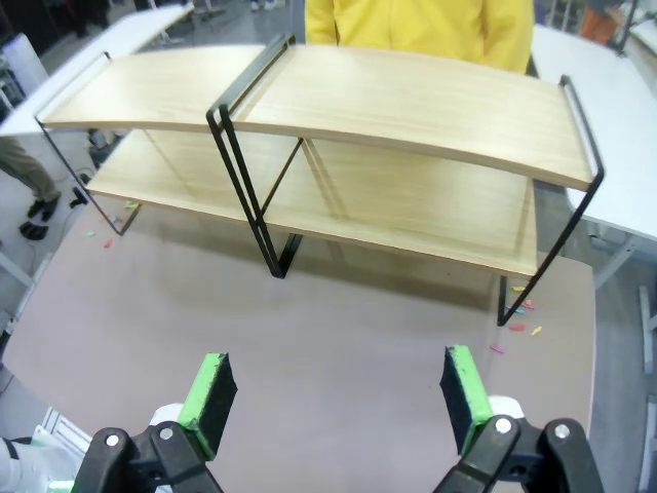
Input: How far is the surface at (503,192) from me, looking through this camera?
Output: 20.7 in
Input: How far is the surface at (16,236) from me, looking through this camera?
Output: 79.7 in
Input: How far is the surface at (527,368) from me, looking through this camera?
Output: 20.9 in
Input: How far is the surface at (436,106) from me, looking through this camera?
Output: 14.5 in
